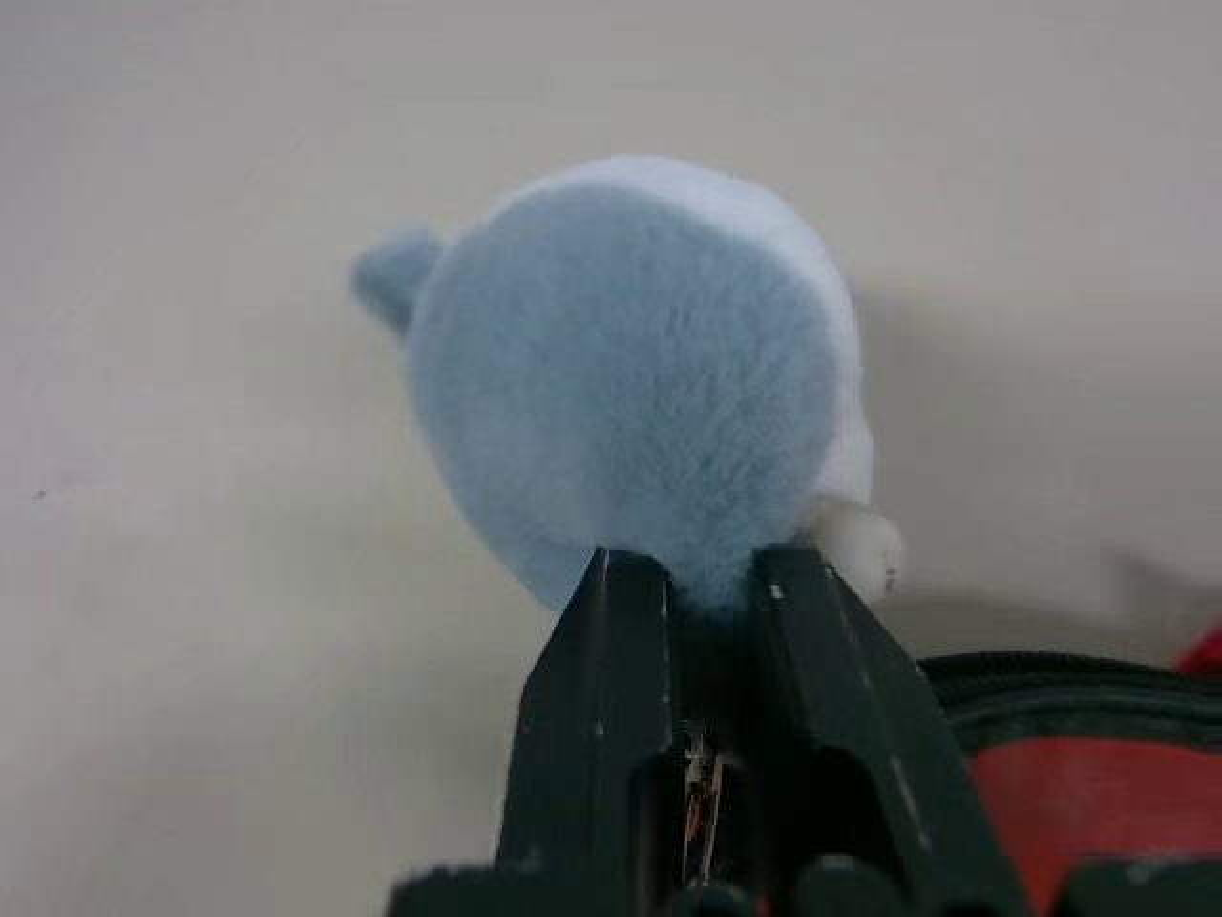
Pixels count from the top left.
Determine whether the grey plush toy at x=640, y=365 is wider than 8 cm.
no

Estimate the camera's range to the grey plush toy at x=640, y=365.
approx. 80 mm

